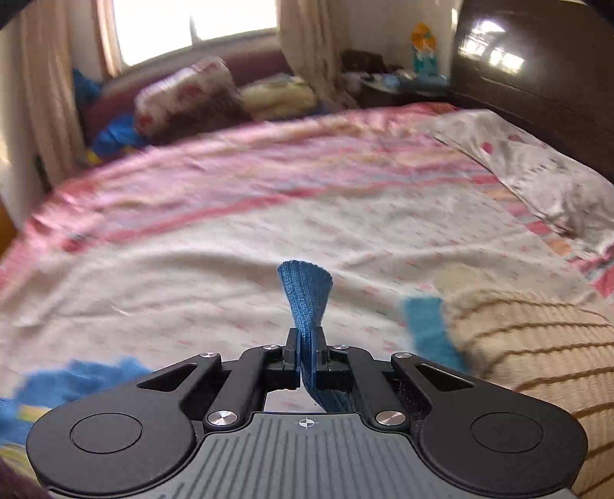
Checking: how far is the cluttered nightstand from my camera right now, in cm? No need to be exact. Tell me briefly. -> About 118cm from the camera.
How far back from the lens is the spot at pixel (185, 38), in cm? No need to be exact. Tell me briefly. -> The depth is 153cm.
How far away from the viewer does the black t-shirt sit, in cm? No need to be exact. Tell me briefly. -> This photo doesn't show any black t-shirt.
